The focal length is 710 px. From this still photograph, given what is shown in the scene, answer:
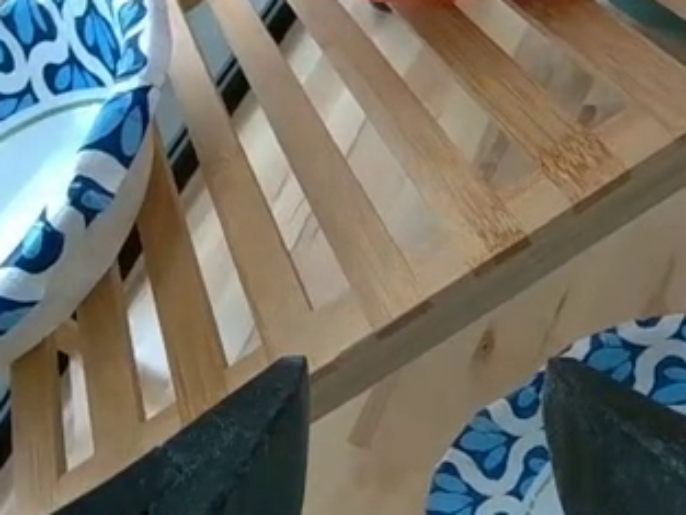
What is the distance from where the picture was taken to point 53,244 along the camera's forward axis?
0.177 meters

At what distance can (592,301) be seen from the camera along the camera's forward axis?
0.342m

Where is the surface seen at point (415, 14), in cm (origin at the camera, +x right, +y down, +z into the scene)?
(2.3, -7.7, 22.5)

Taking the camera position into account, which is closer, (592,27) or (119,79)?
(592,27)

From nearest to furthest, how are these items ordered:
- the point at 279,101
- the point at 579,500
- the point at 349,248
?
the point at 579,500 → the point at 349,248 → the point at 279,101

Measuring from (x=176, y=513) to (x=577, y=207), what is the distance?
5.03 inches

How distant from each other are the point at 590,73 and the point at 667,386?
145 millimetres

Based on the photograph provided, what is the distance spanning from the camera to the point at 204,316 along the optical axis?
198mm

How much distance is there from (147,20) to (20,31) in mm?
96

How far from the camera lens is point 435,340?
17.9 cm

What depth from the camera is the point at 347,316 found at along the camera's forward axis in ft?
0.575

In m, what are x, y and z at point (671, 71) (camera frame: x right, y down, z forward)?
(0.080, -0.045, 0.170)

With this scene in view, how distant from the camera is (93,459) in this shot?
18.5 cm

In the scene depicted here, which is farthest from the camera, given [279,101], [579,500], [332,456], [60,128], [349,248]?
[332,456]

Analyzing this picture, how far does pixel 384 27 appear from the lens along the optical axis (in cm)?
23.3

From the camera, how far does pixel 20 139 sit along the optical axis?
29.2 centimetres

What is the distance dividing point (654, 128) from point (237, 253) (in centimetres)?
11.6

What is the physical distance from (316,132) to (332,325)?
7.0 cm

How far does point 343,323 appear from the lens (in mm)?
175

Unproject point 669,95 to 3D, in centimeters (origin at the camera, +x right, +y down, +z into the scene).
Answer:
(7.8, -3.9, 16.7)

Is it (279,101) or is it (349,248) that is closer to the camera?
(349,248)

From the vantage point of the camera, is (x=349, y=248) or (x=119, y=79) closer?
(x=349, y=248)
